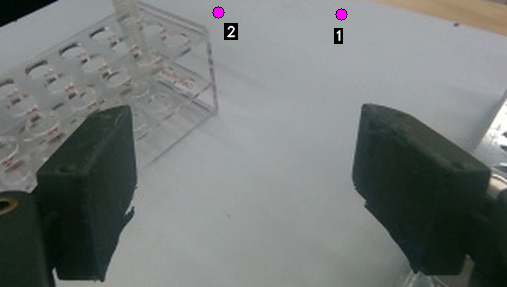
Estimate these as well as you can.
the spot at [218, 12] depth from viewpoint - 38.8 cm
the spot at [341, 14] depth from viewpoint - 37.4 cm
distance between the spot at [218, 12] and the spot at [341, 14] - 12.7 cm
